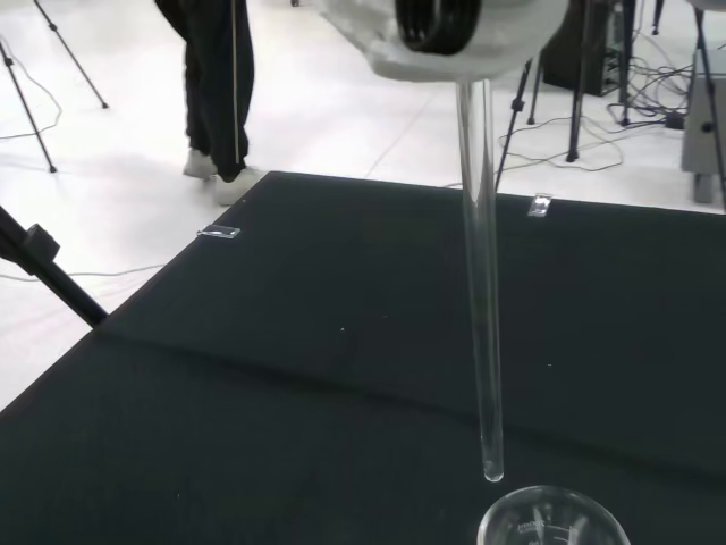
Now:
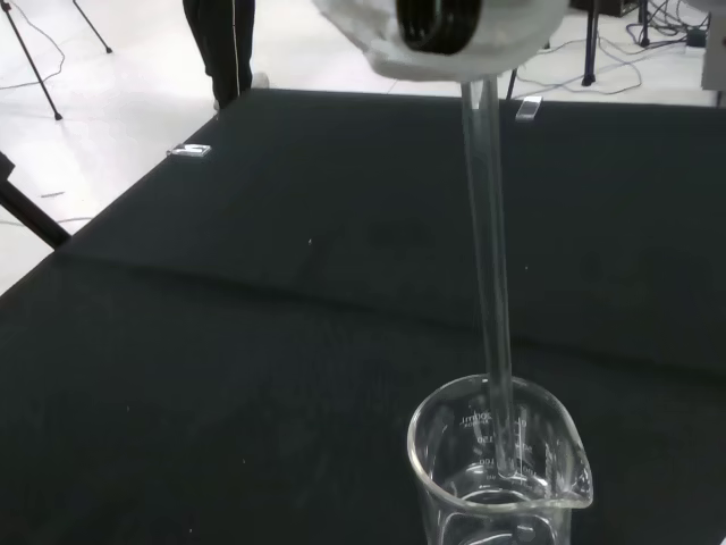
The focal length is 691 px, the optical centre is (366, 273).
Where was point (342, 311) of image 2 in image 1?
[379, 401]
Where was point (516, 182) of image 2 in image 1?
[535, 278]
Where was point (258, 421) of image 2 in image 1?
[306, 511]
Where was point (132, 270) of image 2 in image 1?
[172, 352]
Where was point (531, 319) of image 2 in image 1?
[559, 417]
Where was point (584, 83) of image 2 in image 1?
[568, 159]
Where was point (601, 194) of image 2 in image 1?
[615, 295]
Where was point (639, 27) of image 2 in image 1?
[620, 108]
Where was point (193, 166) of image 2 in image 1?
[222, 248]
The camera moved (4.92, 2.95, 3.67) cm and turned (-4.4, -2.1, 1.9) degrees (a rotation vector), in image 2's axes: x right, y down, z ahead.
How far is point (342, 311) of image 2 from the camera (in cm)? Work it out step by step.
In image 1: (379, 401)
Lens distortion: small
Corrected for the turn = (379, 401) rotated by (4.4, 2.1, -1.9) degrees = (407, 346)
Parallax in x = 407 - 342 = 65 px
Pixels from centre = 407 - 366 = 41 px
Depth = (focal length * move right - pixels from centre * move ahead) / parallax = (691 * 4.92 - 41 * 3.67) / 65 = (3399.72 - 150.47) / 65 = 3249.25 / 65 = 50.0 cm
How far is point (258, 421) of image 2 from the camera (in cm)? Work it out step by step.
In image 1: (306, 511)
Lens distortion: small
Corrected for the turn = (306, 511) rotated by (4.4, 2.1, -1.9) degrees = (339, 454)
Parallax in x = 339 - 258 = 81 px
Pixels from centre = 339 - 366 = -27 px
Depth = (focal length * move right - pixels from centre * move ahead) / parallax = (691 * 4.92 - (-27) * 3.67) / 81 = (3399.72 - (-99.09)) / 81 = 3498.81 / 81 = 43.2 cm
